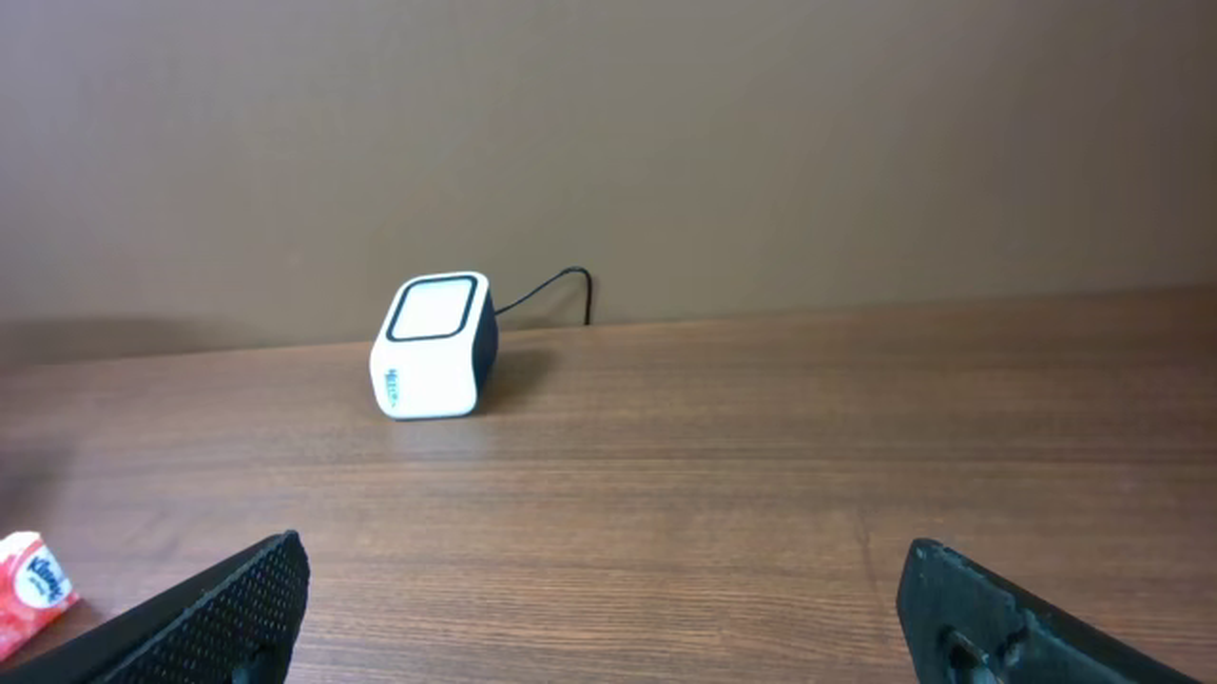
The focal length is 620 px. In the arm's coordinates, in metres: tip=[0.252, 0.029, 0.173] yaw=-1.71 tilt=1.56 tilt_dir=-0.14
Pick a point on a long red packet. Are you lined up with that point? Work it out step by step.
Long red packet: pixel (35, 586)
Spot straight below the gripper: below the image
Offset right in the image ≈ -0.347 m
Offset up in the image ≈ 0.182 m
Image right, in the arm's axes = (cos(yaw), sin(yaw)) = (cos(-1.71), sin(-1.71)) = (-0.139, -0.990)
Image up, in the arm's axes = (-sin(yaw), cos(yaw)) = (0.990, -0.139)
Move = offset right * image right + offset up * image up = -0.347 * (-0.139, -0.990) + 0.182 * (0.990, -0.139) = (0.228, 0.318) m
Goal = tip + move = (0.252, 0.029) + (0.228, 0.318) = (0.480, 0.347) m
Length of the move = sqrt(0.228^2 + 0.318^2) = 0.391 m
Lined up (within 0.02 m)? 0.391 >= 0.02, so no
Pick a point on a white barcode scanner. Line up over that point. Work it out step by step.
White barcode scanner: pixel (438, 342)
Spot straight below the gripper: below the image
Offset right in the image ≈ -0.154 m
Offset up in the image ≈ 0.382 m
Image right, in the arm's axes = (cos(yaw), sin(yaw)) = (cos(-1.71), sin(-1.71)) = (-0.139, -0.990)
Image up, in the arm's axes = (-sin(yaw), cos(yaw)) = (0.990, -0.139)
Move = offset right * image right + offset up * image up = -0.154 * (-0.139, -0.990) + 0.382 * (0.990, -0.139) = (0.400, 0.099) m
Goal = tip + move = (0.252, 0.029) + (0.400, 0.099) = (0.652, 0.128) m
Length of the move = sqrt(0.400^2 + 0.099^2) = 0.412 m
Lined up before moving (within 0.02 m)? 0.412 >= 0.02, so no
